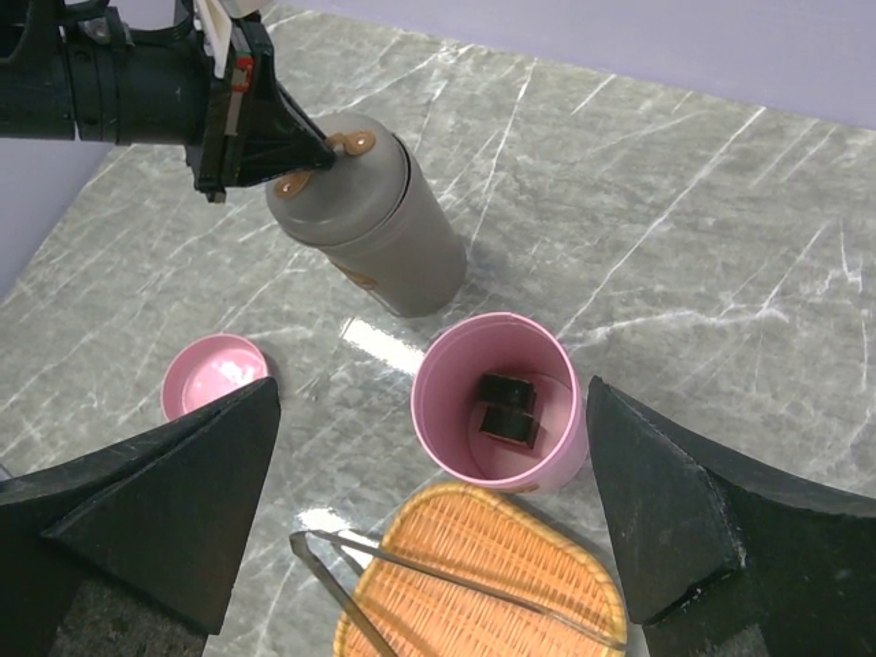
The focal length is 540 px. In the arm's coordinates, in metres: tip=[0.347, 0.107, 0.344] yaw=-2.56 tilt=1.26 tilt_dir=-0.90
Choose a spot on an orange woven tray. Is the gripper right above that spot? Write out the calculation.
Orange woven tray: at (460, 530)
Where the gripper would land: (534, 471)
Gap right in the image ≈ -0.080 m
Gap up in the image ≈ -0.033 m
Image right, in the arm's axes = (cos(yaw), sin(yaw)) = (cos(-2.56), sin(-2.56)) = (-0.836, -0.549)
Image up, in the arm's axes = (-sin(yaw), cos(yaw)) = (0.549, -0.836)
Move = gap right × image right + gap up × image up = -0.080 × (-0.836, -0.549) + (-0.033) × (0.549, -0.836) = (0.049, 0.072) m
New position = tip + move = (0.347, 0.107) + (0.049, 0.072) = (0.396, 0.179) m
Length of the move = √(0.049² + 0.072²) = 0.087 m
Lined up (within 0.02 m)? 0.087 ≥ 0.02, so no
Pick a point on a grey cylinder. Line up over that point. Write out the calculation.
Grey cylinder: at (370, 212)
Where the gripper would land: (534, 471)
Gap right in the image ≈ -0.103 m
Gap up in the image ≈ 0.178 m
Image right, in the arm's axes = (cos(yaw), sin(yaw)) = (cos(-2.56), sin(-2.56)) = (-0.836, -0.549)
Image up, in the arm's axes = (-sin(yaw), cos(yaw)) = (0.549, -0.836)
Move = gap right × image right + gap up × image up = -0.103 × (-0.836, -0.549) + 0.178 × (0.549, -0.836) = (0.184, -0.092) m
New position = tip + move = (0.347, 0.107) + (0.184, -0.092) = (0.531, 0.015) m
Length of the move = √(0.184² + (-0.092)²) = 0.206 m
Lined up already (within 0.02 m)? 0.206 ≥ 0.02, so no
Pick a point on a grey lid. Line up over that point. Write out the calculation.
Grey lid: at (345, 199)
Where the gripper would land: (534, 471)
Gap right in the image ≈ -0.119 m
Gap up in the image ≈ 0.187 m
Image right, in the arm's axes = (cos(yaw), sin(yaw)) = (cos(-2.56), sin(-2.56)) = (-0.836, -0.549)
Image up, in the arm's axes = (-sin(yaw), cos(yaw)) = (0.549, -0.836)
Move = gap right × image right + gap up × image up = -0.119 × (-0.836, -0.549) + 0.187 × (0.549, -0.836) = (0.202, -0.091) m
New position = tip + move = (0.347, 0.107) + (0.202, -0.091) = (0.549, 0.016) m
Length of the move = √(0.202² + (-0.091)²) = 0.222 m
Lined up already (within 0.02 m)? 0.222 ≥ 0.02, so no
